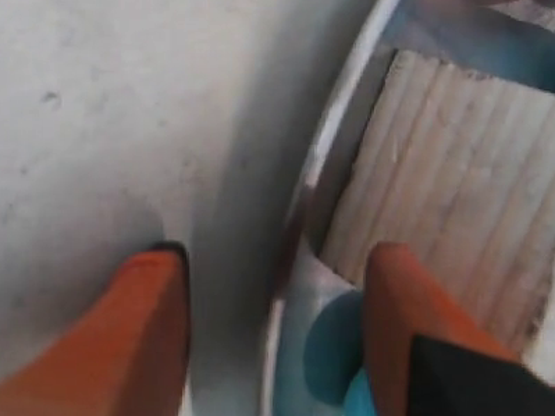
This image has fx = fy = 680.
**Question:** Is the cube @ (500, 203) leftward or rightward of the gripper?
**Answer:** right

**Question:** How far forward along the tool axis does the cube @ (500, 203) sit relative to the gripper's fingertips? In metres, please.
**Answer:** about 0.009 m

